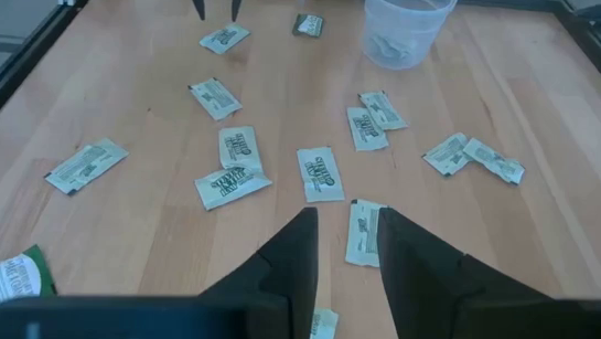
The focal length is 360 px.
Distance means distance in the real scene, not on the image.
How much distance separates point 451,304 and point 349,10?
0.543 meters

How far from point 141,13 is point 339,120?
321 mm

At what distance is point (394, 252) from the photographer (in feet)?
0.293

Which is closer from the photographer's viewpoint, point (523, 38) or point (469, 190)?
point (469, 190)

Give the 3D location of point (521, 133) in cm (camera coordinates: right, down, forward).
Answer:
(24.6, -4.1, 39.1)

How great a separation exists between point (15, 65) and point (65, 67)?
48mm

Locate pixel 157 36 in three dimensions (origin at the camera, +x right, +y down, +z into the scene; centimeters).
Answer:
(-18.1, -16.7, 46.1)

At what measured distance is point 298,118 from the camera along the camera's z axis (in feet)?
1.258

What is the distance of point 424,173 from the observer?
346mm

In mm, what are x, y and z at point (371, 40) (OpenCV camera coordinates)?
(88, -160, 446)

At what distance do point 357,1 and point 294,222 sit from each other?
21.42 inches

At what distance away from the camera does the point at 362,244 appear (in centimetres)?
29.4

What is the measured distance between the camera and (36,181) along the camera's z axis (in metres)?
0.316

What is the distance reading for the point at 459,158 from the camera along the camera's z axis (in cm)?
35.9

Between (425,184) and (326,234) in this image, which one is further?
(425,184)

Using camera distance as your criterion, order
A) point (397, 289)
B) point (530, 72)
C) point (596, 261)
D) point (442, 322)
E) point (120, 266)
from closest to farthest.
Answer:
point (442, 322), point (397, 289), point (120, 266), point (596, 261), point (530, 72)

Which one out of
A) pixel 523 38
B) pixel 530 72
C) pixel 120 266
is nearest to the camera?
pixel 120 266

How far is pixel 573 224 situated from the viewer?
318 millimetres

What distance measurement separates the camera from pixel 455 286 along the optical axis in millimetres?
62

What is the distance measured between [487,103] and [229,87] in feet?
0.991

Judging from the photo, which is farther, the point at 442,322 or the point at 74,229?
the point at 74,229

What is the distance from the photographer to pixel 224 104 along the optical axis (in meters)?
0.389

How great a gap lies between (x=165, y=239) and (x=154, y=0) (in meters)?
0.386
